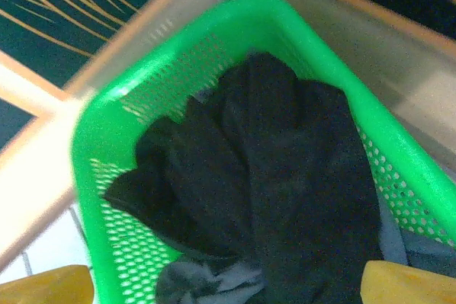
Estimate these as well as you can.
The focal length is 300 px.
### I need to center on the black shirt seen at (281, 187). Shift left or right?
right

### The grey shirt seen at (197, 297) sits on which side of the fingers, left or right?
left

### Is the gripper going to be short of the green basket seen at (102, 165) even after moving 400 millimetres in the direction it points? (yes/no)
no

### What forward distance along the approach axis separates the fingertips from the black shirt seen at (281, 187) in mm?
roughly 119 millimetres

### how far is the grey shirt seen at (197, 297) in front of gripper along the direction its pointing
(in mm)
roughly 123 millimetres

### Please tell me if, in the camera image, the end effector must shift up or down to be aimed at the grey shirt seen at (197, 297).
down

